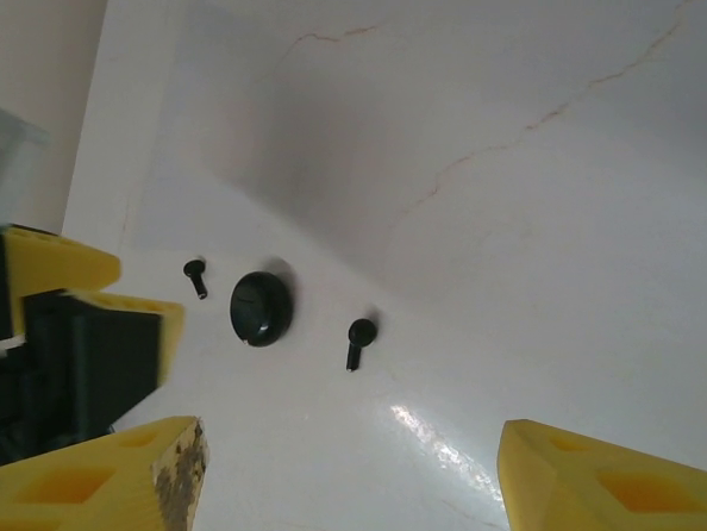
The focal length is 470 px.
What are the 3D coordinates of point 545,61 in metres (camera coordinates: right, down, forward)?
(0.082, -0.087, 0.200)

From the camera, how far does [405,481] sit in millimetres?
235

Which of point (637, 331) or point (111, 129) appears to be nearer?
point (637, 331)

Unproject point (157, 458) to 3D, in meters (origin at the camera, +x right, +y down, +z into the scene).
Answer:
(-0.031, 0.031, 0.072)

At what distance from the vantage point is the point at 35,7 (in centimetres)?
57.4

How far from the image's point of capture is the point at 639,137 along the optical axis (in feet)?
0.573

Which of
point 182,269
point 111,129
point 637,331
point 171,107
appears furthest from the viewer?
point 111,129

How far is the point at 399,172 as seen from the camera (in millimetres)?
249

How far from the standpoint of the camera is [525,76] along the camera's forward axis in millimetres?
206

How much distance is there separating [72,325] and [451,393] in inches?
6.47

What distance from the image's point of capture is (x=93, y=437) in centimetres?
18.4

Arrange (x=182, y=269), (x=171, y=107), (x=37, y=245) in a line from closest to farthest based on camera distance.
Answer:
(x=37, y=245), (x=182, y=269), (x=171, y=107)

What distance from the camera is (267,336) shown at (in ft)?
0.957

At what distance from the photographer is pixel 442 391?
0.735 ft

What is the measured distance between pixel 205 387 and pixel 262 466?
0.285ft

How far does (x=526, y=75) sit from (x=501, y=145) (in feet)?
0.103

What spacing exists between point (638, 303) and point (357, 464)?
0.164m

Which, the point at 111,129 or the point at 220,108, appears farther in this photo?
the point at 111,129

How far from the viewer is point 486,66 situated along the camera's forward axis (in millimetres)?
218

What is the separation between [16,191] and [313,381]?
0.183 meters

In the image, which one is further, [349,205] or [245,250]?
[245,250]

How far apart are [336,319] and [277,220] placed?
0.279 feet

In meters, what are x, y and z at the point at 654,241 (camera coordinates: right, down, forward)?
(0.109, -0.009, 0.170)
